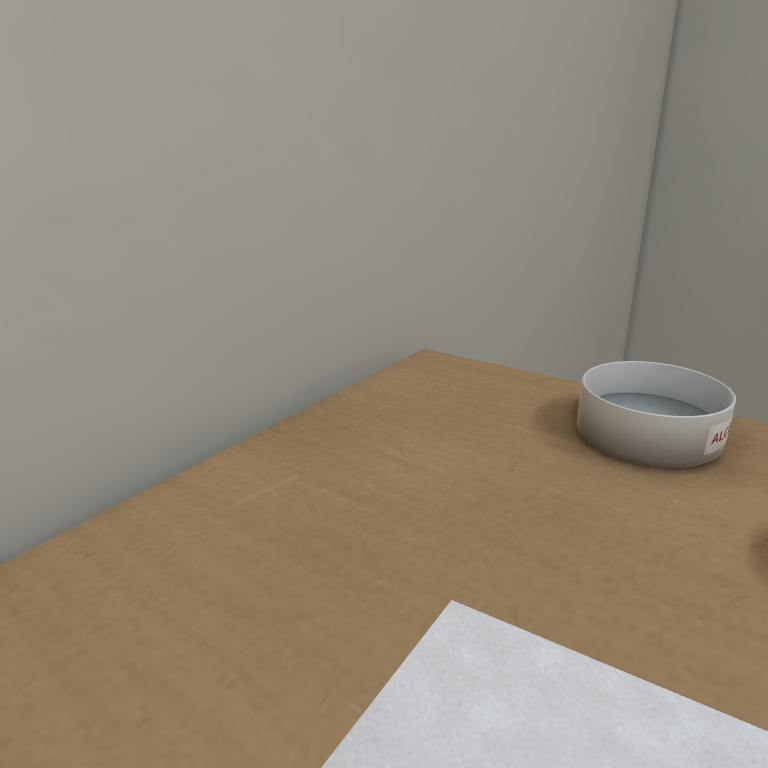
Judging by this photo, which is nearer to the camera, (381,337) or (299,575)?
(299,575)

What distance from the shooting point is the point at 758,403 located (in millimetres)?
1472

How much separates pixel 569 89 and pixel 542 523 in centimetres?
84.6

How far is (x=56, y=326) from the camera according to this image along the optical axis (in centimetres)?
35.8

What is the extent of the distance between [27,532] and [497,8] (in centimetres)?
77.3

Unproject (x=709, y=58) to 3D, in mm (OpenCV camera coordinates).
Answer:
(783, -783, 1292)

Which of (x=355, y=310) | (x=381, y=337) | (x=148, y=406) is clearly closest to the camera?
(x=148, y=406)

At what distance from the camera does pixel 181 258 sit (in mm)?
419

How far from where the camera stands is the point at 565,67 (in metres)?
0.885

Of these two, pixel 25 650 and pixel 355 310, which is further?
pixel 355 310

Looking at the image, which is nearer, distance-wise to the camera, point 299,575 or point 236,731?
point 236,731

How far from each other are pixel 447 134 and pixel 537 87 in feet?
0.877

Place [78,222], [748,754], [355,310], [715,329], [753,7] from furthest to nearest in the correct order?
[715,329] > [753,7] > [355,310] > [78,222] > [748,754]

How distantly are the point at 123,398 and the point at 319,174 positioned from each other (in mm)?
272

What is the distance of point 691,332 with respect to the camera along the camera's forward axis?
1516 millimetres

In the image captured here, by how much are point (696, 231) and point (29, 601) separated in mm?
1614

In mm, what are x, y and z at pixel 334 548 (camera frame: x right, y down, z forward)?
(-31, 103, 337)

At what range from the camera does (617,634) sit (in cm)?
27.1

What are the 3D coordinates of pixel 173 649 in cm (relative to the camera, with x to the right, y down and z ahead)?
(-10.6, 13.4, 27.1)

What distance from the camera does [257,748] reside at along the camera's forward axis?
22.5cm

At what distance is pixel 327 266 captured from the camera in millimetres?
548

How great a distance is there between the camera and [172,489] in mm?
403

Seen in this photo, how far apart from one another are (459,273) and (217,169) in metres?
0.411
